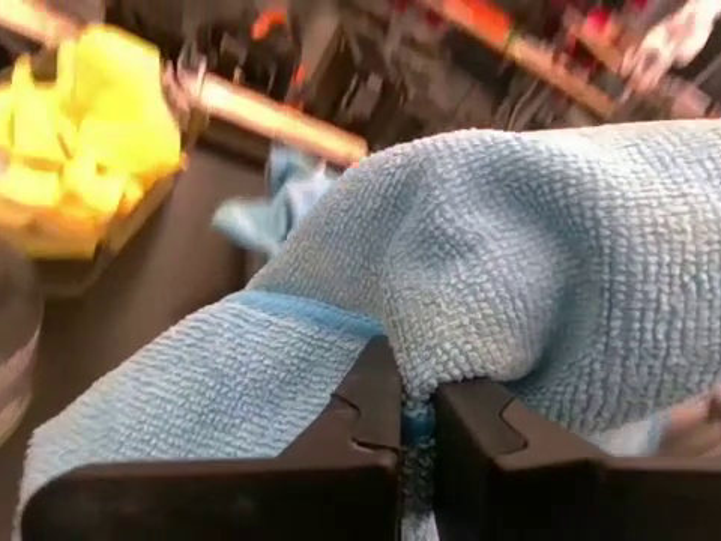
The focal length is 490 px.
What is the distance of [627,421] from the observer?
0.304ft

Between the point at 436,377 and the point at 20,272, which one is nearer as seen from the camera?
the point at 436,377

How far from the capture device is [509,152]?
0.10 m

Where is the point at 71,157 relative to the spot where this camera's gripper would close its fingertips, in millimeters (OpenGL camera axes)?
(-240, 109, -277)

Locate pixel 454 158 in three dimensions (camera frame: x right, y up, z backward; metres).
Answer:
(0.019, 0.023, -0.100)

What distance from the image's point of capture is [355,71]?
2153mm

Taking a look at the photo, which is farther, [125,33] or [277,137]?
[277,137]

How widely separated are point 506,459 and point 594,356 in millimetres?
40

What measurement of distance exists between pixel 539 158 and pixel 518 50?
308.6 centimetres

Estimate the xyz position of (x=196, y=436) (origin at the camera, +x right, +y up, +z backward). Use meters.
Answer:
(-0.032, -0.033, -0.096)

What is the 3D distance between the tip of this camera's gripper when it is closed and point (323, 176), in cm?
44.5

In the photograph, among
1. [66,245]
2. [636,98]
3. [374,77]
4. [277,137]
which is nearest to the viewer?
[66,245]

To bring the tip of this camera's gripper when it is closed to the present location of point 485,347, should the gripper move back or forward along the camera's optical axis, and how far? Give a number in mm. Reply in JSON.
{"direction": "back", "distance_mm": 23}

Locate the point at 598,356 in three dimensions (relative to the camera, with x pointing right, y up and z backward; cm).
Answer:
(4.4, -1.6, -9.0)

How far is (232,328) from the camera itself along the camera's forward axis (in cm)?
10.0

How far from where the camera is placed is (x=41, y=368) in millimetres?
382

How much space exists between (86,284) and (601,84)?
3728 mm

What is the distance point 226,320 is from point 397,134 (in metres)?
2.34

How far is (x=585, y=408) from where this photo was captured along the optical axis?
0.298 ft

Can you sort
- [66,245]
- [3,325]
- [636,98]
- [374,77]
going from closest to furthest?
[3,325]
[66,245]
[374,77]
[636,98]

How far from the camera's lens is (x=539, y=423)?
0.223 ft

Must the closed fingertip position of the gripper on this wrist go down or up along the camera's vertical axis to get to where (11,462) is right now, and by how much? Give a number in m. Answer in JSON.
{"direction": "down", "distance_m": 0.114}

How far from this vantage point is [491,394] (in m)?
0.08

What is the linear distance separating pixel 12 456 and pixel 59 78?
1.042ft

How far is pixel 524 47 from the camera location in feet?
9.38

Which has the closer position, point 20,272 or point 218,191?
point 20,272

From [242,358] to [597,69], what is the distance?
390.3 centimetres
